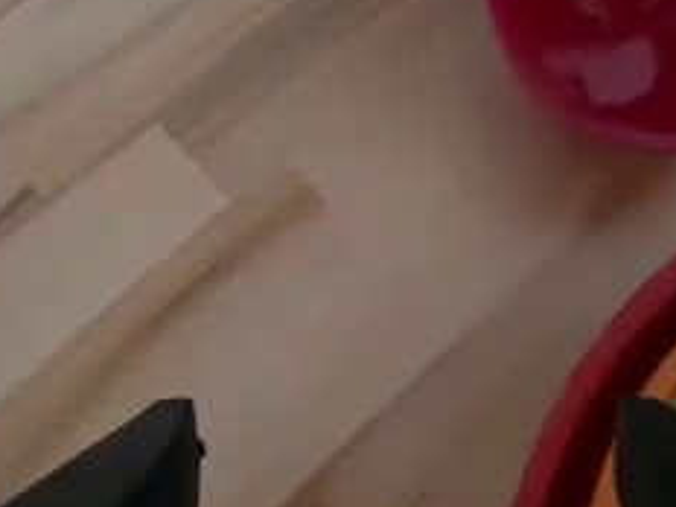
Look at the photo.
[INFO] the spot at pixel (598, 16) z distance from camera: 35.3 centimeters.
[INFO] the spot at pixel (557, 470) z distance from camera: 23.5 centimeters.
[INFO] the spot at pixel (368, 167) z distance from camera: 36.6 centimeters.
[INFO] the spot at pixel (167, 493) z distance from camera: 8.8 centimeters.
[INFO] the spot at pixel (534, 421) z distance from camera: 34.6 centimeters.
[INFO] the spot at pixel (284, 488) z distance from camera: 33.4 centimeters.
[INFO] sensor-to-spot at pixel (106, 115) distance: 36.3 centimeters.
[INFO] Euclidean distance the spot at pixel (534, 421) to the spot at pixel (557, 470): 11.2 centimeters.
